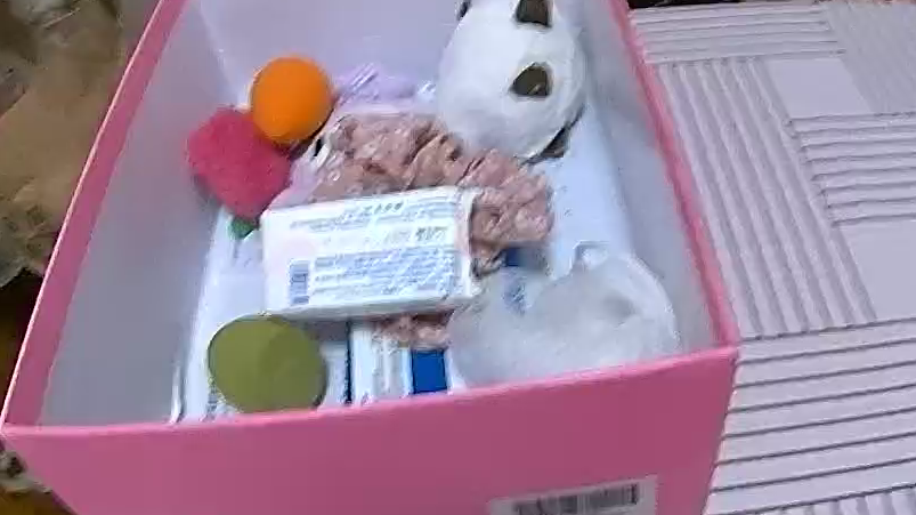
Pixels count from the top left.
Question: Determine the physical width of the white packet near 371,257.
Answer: 4.4cm.

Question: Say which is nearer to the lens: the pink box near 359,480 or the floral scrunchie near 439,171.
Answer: The pink box.

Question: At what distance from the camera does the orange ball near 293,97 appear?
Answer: 37.8cm.

